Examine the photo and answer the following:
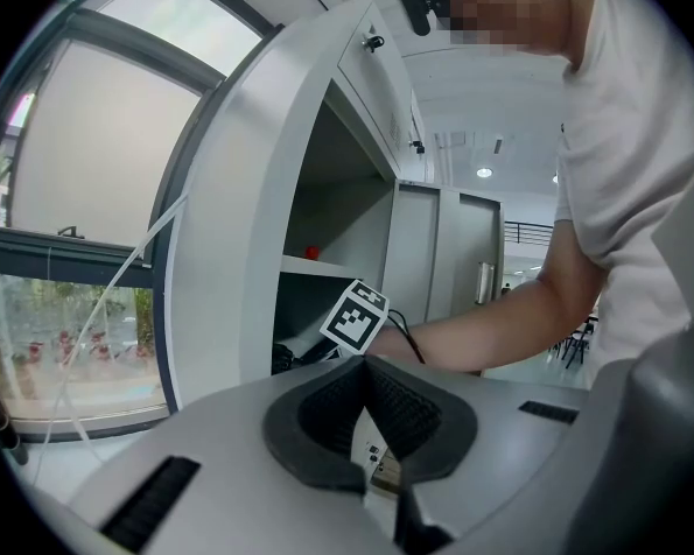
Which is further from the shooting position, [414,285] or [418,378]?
[414,285]

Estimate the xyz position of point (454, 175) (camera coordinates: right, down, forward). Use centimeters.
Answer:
(340.7, -328.4, 457.9)

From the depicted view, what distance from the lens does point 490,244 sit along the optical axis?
0.32 metres

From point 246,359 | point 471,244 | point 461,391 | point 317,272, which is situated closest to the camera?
point 461,391

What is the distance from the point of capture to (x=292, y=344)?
0.46 m

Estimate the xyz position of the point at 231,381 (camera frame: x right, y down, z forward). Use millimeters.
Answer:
(-99, 89, 125)

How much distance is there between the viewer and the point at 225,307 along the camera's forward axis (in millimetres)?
126

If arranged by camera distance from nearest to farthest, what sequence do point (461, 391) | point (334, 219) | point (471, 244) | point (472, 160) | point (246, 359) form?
point (461, 391)
point (246, 359)
point (471, 244)
point (334, 219)
point (472, 160)

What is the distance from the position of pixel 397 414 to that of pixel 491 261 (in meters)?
0.40

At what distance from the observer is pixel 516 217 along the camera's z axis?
417.0cm

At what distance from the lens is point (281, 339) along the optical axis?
0.48 metres

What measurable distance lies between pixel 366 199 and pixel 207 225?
0.35m

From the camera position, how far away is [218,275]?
13.0cm

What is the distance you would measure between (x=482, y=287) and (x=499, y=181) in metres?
6.46

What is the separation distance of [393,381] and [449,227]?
35.9 cm

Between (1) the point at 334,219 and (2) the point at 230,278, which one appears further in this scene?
(1) the point at 334,219

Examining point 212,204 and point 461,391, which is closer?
point 461,391

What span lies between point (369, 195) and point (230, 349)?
0.41 metres

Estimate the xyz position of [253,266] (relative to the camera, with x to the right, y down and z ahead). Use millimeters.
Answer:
(-68, -8, 122)

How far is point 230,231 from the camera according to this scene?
12.6 centimetres

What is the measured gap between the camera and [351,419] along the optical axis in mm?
88

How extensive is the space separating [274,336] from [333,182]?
0.47m

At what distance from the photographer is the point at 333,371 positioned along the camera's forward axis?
9.1cm
